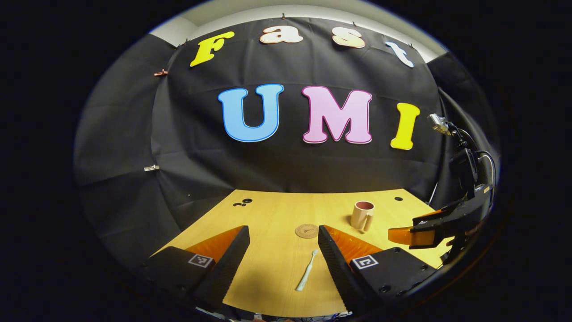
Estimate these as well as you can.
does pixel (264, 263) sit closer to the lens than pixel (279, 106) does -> Yep.
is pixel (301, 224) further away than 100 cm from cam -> Nope.
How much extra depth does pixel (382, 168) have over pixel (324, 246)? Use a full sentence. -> From the viewpoint, pixel (382, 168) is farther than pixel (324, 246) by approximately 56.5 cm.
